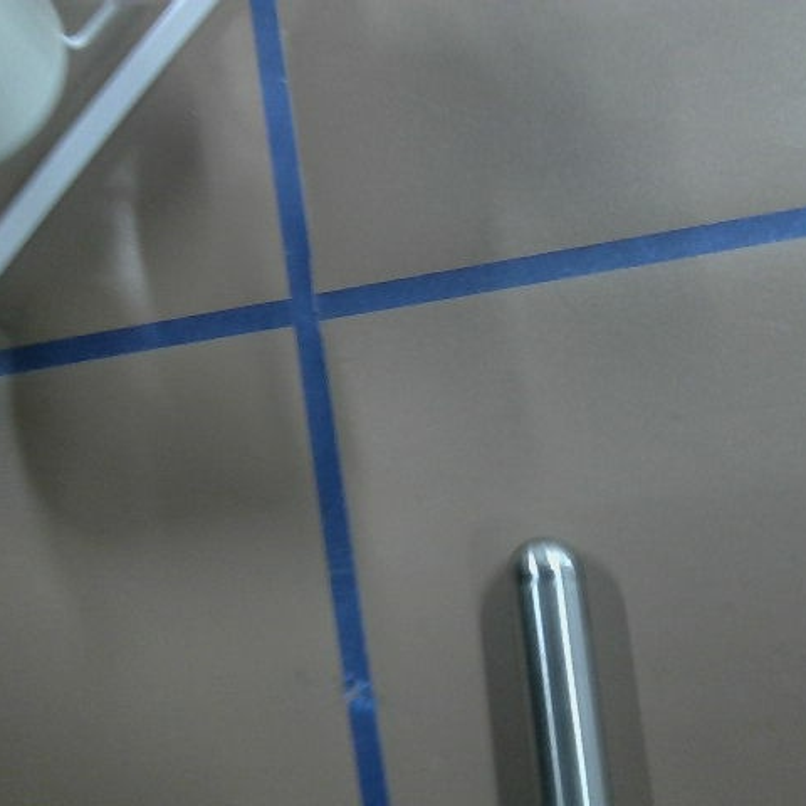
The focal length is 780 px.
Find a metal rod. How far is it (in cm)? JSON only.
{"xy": [548, 570], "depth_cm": 24.7}
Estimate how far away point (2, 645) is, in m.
0.28
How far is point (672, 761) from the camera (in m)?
0.25
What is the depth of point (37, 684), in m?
0.28
